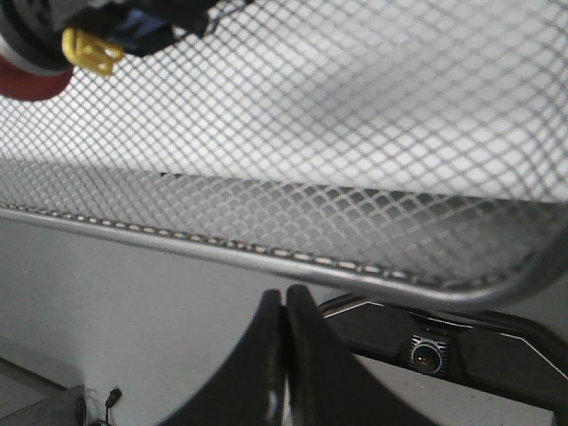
Operator: Depth estimate for the surface at (489, 29), please. Use metres. Answer in a sentence.
Robot: Seen from the camera, the surface at (489, 29) lies at a depth of 0.173 meters.
Operator: How far off is the surface at (187, 240) from whoever took this picture (metres)? Answer in a sentence.
Robot: The z-distance from the camera to the surface at (187, 240) is 0.203 meters.
Operator: Not the pixel distance, the real one: how far is the surface at (402, 252) from the surface at (162, 87) (metres)? Answer in a sentence.
Robot: A straight line from the surface at (402, 252) to the surface at (162, 87) would be 0.168 meters long.
